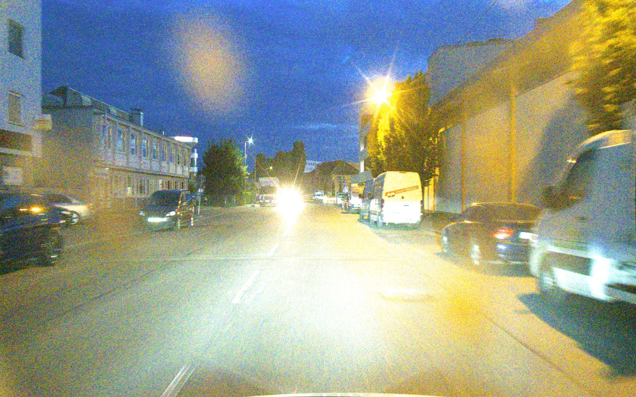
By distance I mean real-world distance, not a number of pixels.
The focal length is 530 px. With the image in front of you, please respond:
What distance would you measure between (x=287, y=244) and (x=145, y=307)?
29.9 ft

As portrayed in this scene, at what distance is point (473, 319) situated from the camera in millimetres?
6602

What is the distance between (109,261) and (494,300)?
29.0 feet

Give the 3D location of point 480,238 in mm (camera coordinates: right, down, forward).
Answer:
(3333, 880, 11370)

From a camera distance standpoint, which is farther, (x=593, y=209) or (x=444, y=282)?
(x=444, y=282)

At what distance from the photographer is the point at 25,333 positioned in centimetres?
599

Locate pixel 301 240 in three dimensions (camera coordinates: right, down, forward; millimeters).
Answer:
(-708, 1425, 17719)

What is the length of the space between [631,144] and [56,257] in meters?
11.6

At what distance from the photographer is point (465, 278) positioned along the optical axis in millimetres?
9979

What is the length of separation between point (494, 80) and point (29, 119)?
80.1 feet

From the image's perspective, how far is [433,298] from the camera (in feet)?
25.8

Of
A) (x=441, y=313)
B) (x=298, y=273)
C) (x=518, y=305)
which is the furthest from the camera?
(x=298, y=273)

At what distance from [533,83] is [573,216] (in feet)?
60.2

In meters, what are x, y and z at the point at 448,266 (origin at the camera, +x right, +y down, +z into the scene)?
(2.75, 1.48, 11.74)

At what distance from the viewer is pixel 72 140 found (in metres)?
36.6

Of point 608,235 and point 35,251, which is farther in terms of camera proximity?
point 35,251

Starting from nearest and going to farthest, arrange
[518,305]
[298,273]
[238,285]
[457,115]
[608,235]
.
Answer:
[608,235], [518,305], [238,285], [298,273], [457,115]

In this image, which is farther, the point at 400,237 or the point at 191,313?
the point at 400,237

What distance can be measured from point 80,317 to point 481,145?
2731cm

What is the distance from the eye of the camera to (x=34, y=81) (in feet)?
92.9

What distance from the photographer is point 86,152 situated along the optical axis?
36550 millimetres

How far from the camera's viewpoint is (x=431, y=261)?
41.2ft

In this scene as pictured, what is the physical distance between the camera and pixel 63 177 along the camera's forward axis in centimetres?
3656
